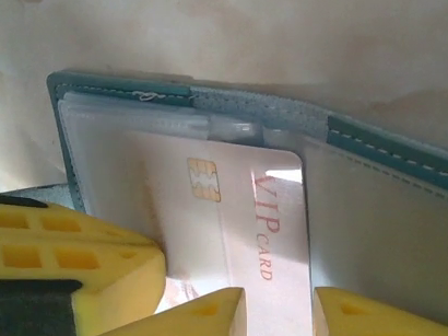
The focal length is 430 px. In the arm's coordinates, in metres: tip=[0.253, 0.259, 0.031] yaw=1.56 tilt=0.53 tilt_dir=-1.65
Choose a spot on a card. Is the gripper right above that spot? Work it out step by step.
Card: at (239, 206)
Where the gripper would land: (304, 276)
Gap right in the picture ≈ -0.018 m
Gap up in the picture ≈ 0.014 m
Picture right, in the arm's axes = (cos(yaw), sin(yaw)) = (cos(1.56), sin(1.56)) = (0.011, 1.000)
Picture up, in the arm's axes = (-sin(yaw), cos(yaw)) = (-1.000, 0.011)
Move = gap right × picture right + gap up × picture up = -0.018 × (0.011, 1.000) + 0.014 × (-1.000, 0.011) = (-0.014, -0.018) m
Target = tip + move = (0.253, 0.259) + (-0.014, -0.018) = (0.239, 0.241) m
Distance to move = √((-0.014)² + (-0.018)²) = 0.023 m
Lined up (within 0.02 m)? 0.023 ≥ 0.02, so no
